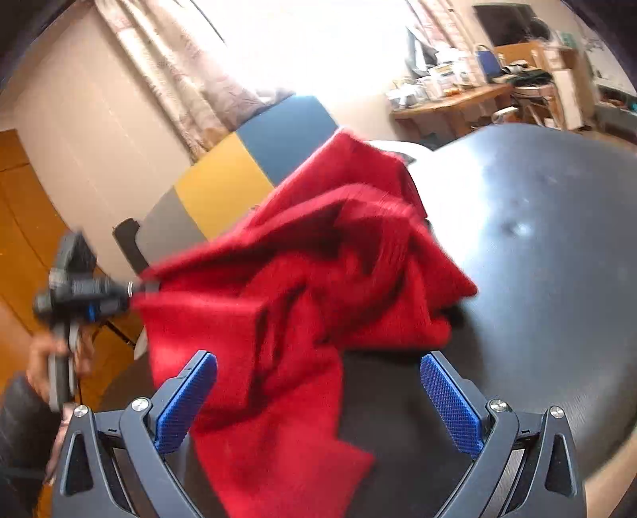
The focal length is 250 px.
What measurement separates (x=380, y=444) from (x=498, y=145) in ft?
1.599

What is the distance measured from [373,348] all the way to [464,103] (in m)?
1.087

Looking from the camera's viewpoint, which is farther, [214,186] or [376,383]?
[214,186]

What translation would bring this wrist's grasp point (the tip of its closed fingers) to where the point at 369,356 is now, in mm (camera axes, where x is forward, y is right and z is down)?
(72, 43, 31)

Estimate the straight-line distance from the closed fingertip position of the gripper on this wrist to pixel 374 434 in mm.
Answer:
87

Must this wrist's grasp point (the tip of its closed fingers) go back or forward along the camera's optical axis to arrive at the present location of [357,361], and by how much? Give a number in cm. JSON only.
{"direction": "forward", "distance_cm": 7.5}

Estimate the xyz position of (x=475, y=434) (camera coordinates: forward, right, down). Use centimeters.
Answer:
(5.3, 4.9, 4.9)

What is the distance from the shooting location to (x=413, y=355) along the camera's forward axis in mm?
177

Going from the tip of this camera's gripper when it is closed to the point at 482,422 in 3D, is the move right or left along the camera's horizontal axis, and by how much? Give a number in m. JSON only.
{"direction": "right", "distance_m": 0.050}

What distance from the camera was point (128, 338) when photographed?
3.676ft

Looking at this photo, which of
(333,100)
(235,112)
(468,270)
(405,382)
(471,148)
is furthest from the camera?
(333,100)

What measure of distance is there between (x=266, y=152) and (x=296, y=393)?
3.239 feet

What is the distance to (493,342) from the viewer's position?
142 millimetres

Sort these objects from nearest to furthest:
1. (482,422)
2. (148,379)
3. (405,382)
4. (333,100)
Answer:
(482,422)
(405,382)
(148,379)
(333,100)

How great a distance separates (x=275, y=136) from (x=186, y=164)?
56.1 centimetres

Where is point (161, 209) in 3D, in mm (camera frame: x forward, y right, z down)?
(993, -762, -335)

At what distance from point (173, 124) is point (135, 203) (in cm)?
51.9

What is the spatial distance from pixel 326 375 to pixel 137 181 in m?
1.497

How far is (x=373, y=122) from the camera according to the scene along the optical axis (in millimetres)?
1158

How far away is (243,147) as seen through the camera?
36.09 inches

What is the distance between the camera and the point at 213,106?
854mm

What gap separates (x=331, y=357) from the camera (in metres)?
0.209

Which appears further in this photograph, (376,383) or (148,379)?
(148,379)

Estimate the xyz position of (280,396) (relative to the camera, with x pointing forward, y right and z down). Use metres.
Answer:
(0.195, -0.032, 0.104)

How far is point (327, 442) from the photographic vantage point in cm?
15.5

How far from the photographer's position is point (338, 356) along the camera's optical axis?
21.5 cm

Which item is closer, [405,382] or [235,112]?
[405,382]
